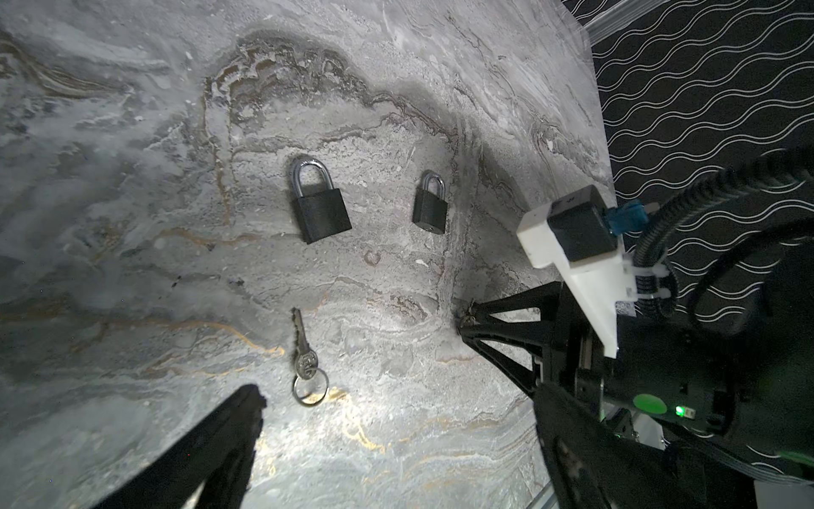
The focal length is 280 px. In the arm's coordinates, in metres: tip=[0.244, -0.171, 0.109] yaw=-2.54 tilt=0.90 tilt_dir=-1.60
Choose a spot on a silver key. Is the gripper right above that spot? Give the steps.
Silver key: pixel (303, 352)
Going straight down, the gripper lands at: (298, 360)
Error right in the image ≈ 0.003 m
Error up in the image ≈ 0.004 m
Image right, in the arm's axes = (cos(yaw), sin(yaw)) = (cos(-2.54), sin(-2.54)) = (-0.824, -0.566)
Image up, in the arm's axes = (-sin(yaw), cos(yaw)) = (0.566, -0.824)
Move = error right · image right + error up · image up = 0.003 · (-0.824, -0.566) + 0.004 · (0.566, -0.824) = (0.000, -0.005) m
Target = tip + move = (0.244, -0.171) + (0.000, -0.005) = (0.244, -0.176) m
Distance to move = √(0.000² + (-0.005)²) = 0.005 m
Lined up (within 0.02 m)? 0.005 < 0.02, so yes
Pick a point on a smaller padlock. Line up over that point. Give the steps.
Smaller padlock: pixel (430, 207)
Going straight down, the gripper lands at: (298, 360)
Error right in the image ≈ 0.104 m
Error up in the image ≈ 0.108 m
Image right, in the arm's axes = (cos(yaw), sin(yaw)) = (cos(-2.54), sin(-2.54)) = (-0.824, -0.566)
Image up, in the arm's axes = (-sin(yaw), cos(yaw)) = (0.566, -0.824)
Move = error right · image right + error up · image up = 0.104 · (-0.824, -0.566) + 0.108 · (0.566, -0.824) = (-0.025, -0.148) m
Target = tip + move = (0.244, -0.171) + (-0.025, -0.148) = (0.219, -0.319) m
Distance to move = √((-0.025)² + (-0.148)²) = 0.150 m
Lined up before moving (within 0.02 m)? 0.150 ≥ 0.02, so no
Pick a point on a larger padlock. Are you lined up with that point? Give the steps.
Larger padlock: pixel (319, 207)
Going straight down, the gripper lands at: (298, 360)
Error right in the image ≈ 0.004 m
Error up in the image ≈ 0.088 m
Image right, in the arm's axes = (cos(yaw), sin(yaw)) = (cos(-2.54), sin(-2.54)) = (-0.824, -0.566)
Image up, in the arm's axes = (-sin(yaw), cos(yaw)) = (0.566, -0.824)
Move = error right · image right + error up · image up = 0.004 · (-0.824, -0.566) + 0.088 · (0.566, -0.824) = (0.047, -0.075) m
Target = tip + move = (0.244, -0.171) + (0.047, -0.075) = (0.291, -0.246) m
Distance to move = √(0.047² + (-0.075)²) = 0.089 m
Lined up (within 0.02 m)? 0.089 ≥ 0.02, so no
